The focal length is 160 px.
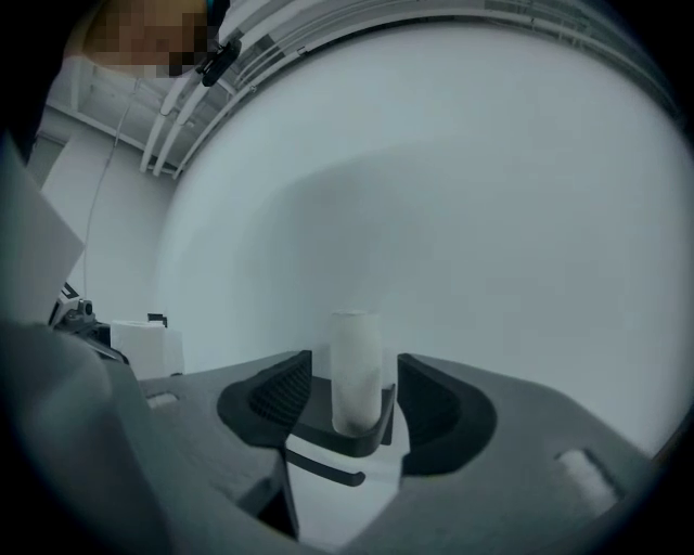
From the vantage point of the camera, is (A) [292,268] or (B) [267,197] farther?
(B) [267,197]

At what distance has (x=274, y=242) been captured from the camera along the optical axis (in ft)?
0.850

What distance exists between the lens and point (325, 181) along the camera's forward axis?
0.235 meters

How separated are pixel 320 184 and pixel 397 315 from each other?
0.221 metres

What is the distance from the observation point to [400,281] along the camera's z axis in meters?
0.169

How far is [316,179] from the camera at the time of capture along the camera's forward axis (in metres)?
0.244

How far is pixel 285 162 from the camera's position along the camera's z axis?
29.1 centimetres

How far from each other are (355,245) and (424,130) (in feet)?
0.671

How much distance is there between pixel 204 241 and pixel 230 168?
0.256m

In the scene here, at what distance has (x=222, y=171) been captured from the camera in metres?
0.445

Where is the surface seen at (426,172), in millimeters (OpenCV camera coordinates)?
(97, -125, 172)

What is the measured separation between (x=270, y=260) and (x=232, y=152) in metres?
0.566

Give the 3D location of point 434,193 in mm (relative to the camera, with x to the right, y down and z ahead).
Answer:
(99, -94, 166)

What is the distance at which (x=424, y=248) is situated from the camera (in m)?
0.163

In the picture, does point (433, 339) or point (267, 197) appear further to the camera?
point (267, 197)

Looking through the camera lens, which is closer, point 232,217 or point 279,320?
point 279,320

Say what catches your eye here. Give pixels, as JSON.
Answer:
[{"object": "old roll", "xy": [357, 373]}]

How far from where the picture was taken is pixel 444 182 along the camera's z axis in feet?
0.532
